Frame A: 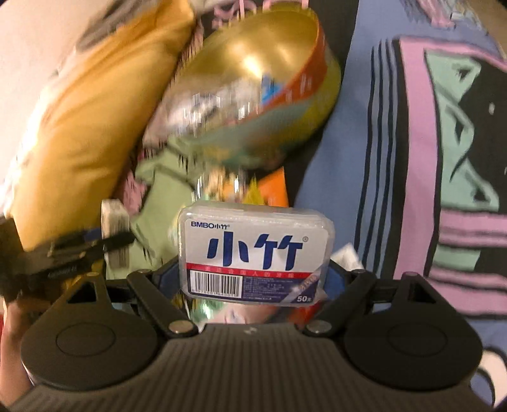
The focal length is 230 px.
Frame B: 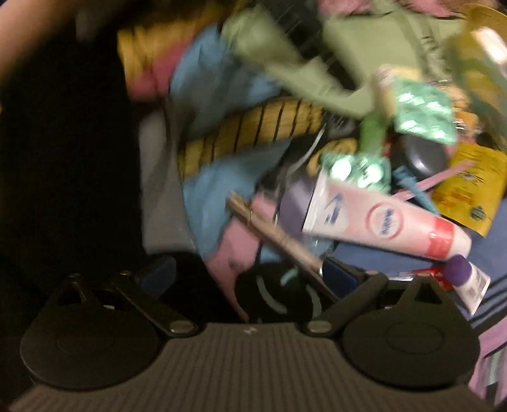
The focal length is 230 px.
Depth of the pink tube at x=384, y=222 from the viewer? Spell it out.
One hundred sixty-four millimetres
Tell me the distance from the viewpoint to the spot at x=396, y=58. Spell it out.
Two hundred twelve millimetres
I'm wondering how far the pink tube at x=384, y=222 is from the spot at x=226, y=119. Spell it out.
One hundred ninety-four millimetres
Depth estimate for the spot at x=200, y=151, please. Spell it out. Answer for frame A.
Three hundred fourteen millimetres
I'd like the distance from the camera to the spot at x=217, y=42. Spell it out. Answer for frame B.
Two hundred eighty-seven millimetres
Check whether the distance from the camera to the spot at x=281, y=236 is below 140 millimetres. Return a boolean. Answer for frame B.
False
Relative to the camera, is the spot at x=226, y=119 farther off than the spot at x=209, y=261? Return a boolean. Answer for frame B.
True
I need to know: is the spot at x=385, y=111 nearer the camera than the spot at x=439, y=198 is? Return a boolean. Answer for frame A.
False
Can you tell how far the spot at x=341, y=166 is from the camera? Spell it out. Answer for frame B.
Two hundred millimetres
